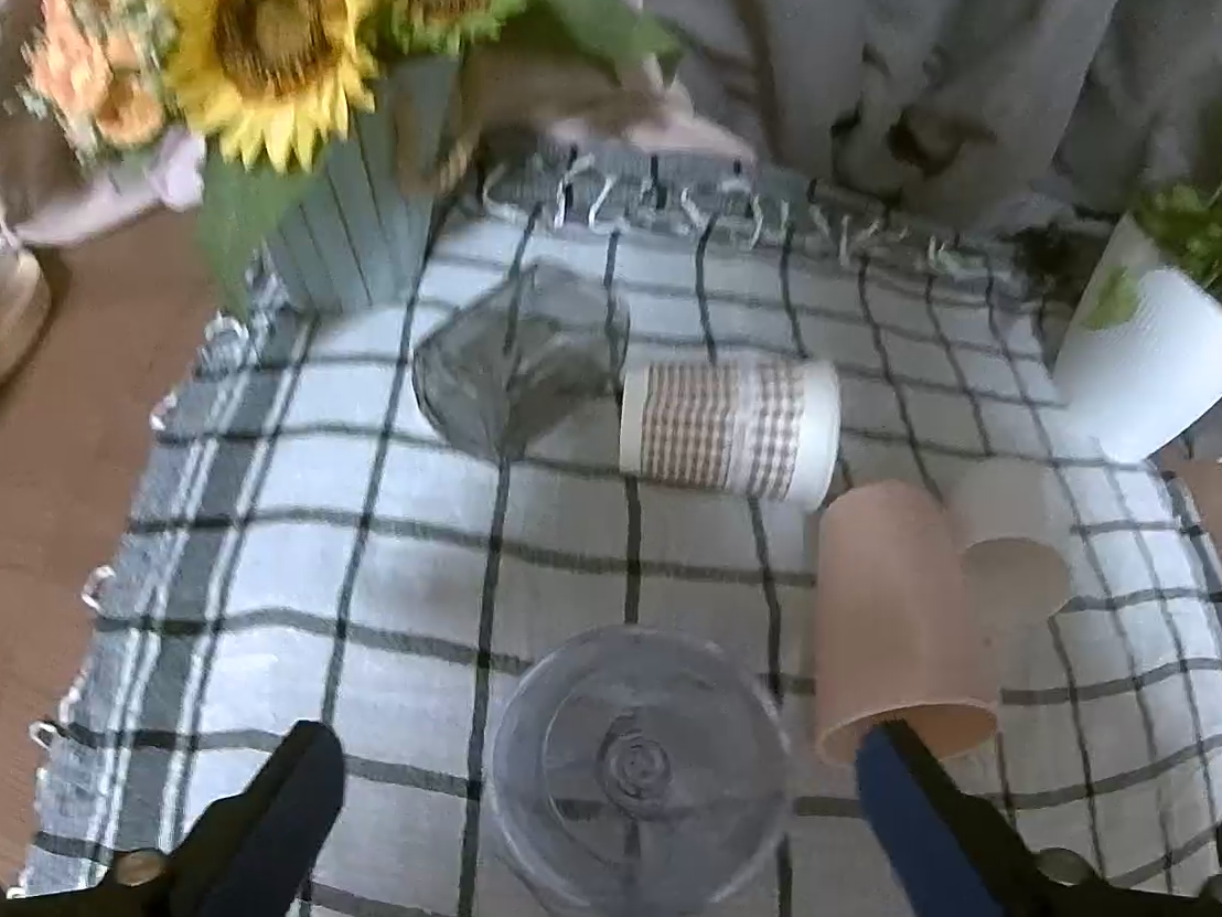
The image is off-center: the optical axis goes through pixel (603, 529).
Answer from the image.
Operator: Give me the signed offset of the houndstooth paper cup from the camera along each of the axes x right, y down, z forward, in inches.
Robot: 2.5, -1.8, 11.0
